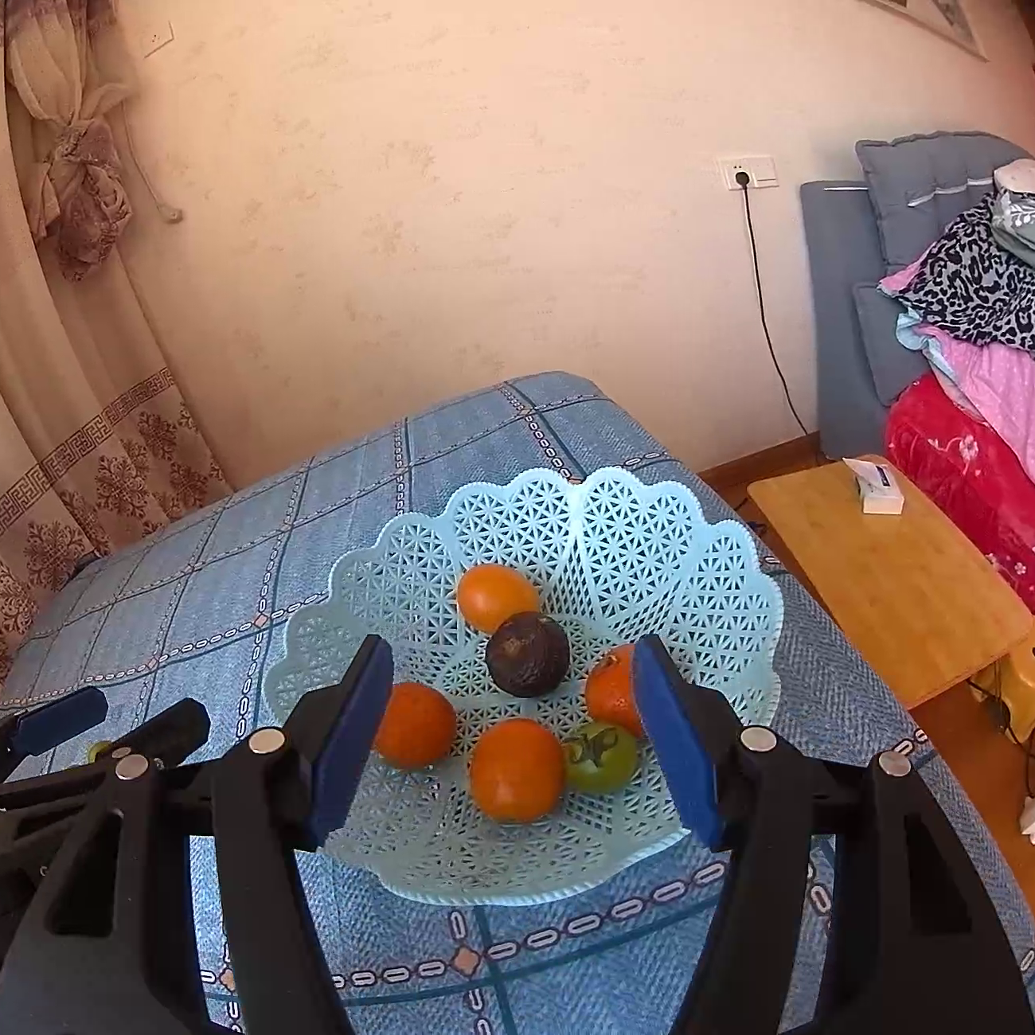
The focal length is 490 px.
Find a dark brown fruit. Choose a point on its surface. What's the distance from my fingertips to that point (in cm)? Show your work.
Where the fingertips would meet: at (512, 657), depth ≈ 12.9 cm
Dark brown fruit: at (528, 654), depth ≈ 20.2 cm
Ahead = object depth − fingertip depth = 20.2 − 12.9 = 7.3 cm
Right of the fingertips ≈ 0.7 cm
Down from the fingertips ≈ 1.9 cm
Total distance = √(ahead² + right² + down²) = √(7.3² + 0.7² + 1.9²) = 7.6 cm
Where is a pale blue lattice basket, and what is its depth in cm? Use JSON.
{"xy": [593, 518], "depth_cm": 25.6}
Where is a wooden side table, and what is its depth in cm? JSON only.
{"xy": [888, 574], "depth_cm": 66.0}
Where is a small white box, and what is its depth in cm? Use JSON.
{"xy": [871, 484], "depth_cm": 76.9}
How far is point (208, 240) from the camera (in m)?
0.833
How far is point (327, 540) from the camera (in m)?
0.382
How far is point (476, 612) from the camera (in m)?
0.238
